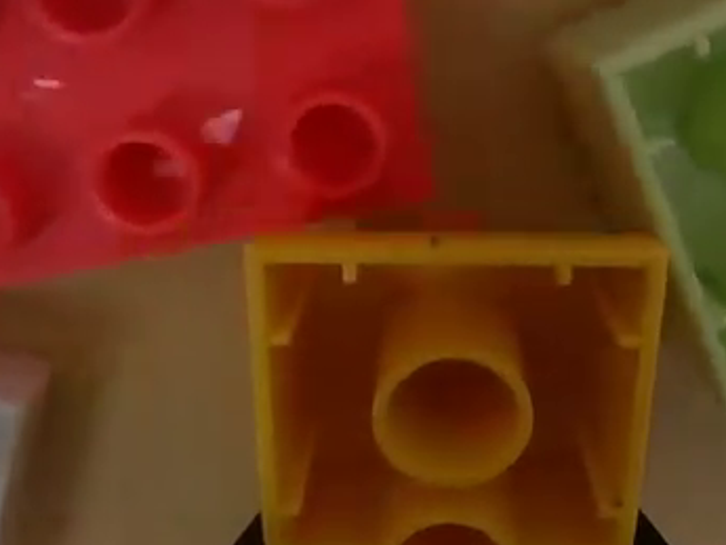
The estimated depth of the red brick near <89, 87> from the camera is 7.1 cm.
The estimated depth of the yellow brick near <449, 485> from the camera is 6.6 cm.
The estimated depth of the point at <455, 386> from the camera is 7.1 cm.
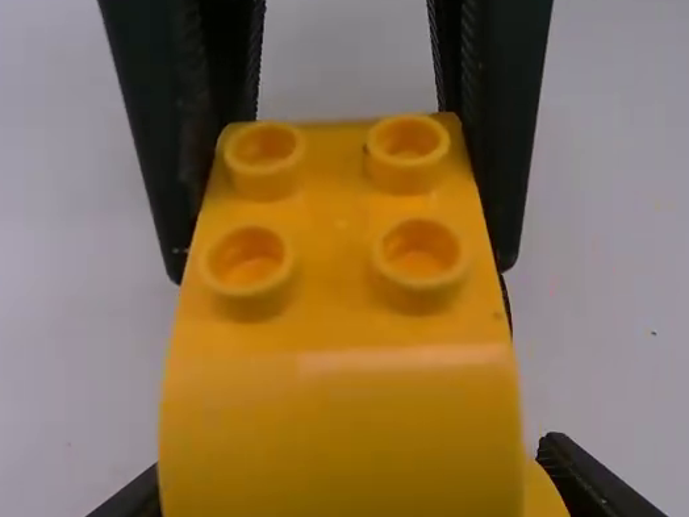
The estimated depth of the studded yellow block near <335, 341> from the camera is 4.8 cm.
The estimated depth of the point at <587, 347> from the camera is 11.4 cm.
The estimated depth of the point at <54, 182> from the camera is 15.9 cm.
